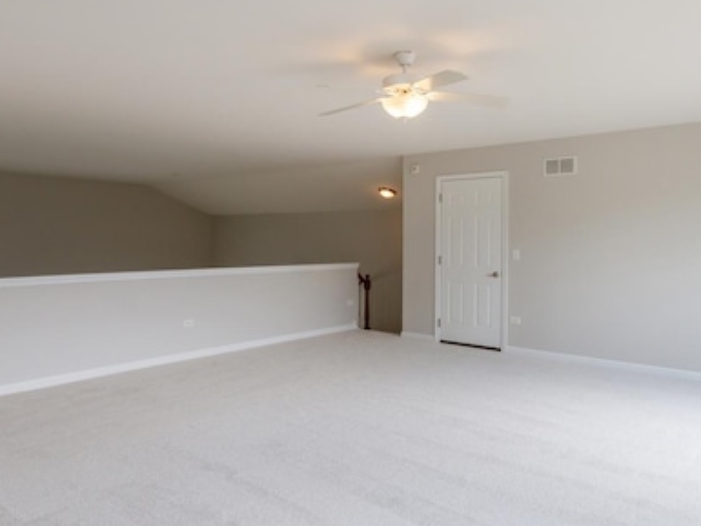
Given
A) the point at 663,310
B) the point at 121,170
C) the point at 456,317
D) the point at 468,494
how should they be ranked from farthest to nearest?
the point at 121,170 > the point at 456,317 > the point at 663,310 > the point at 468,494

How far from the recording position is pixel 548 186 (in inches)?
233

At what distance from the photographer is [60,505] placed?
2.66m

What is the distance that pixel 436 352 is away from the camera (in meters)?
6.29

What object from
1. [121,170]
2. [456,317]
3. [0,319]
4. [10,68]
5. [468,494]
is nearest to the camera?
[468,494]

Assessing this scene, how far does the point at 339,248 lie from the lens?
958 cm

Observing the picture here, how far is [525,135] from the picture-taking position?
5687 mm

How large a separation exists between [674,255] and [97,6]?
16.6 ft

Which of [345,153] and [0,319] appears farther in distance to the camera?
[345,153]

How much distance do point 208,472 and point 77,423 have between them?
1302 mm

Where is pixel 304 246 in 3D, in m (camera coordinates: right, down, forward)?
(-0.83, -0.31, 10.04)

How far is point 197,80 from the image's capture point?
3.81 metres

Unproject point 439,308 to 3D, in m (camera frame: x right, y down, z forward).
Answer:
(1.06, 0.53, 6.81)

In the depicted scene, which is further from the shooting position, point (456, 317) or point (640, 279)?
point (456, 317)

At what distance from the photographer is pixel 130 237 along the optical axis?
10318 millimetres

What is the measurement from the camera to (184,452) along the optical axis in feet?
10.9

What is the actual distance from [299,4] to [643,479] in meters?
3.02

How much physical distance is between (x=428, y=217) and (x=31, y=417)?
182 inches

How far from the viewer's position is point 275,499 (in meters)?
2.77

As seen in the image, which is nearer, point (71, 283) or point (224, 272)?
point (71, 283)

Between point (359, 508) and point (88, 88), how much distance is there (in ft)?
11.1

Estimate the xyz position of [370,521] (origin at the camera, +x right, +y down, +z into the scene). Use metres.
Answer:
(0.09, 1.15, 2.59)

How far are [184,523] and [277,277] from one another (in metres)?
4.33
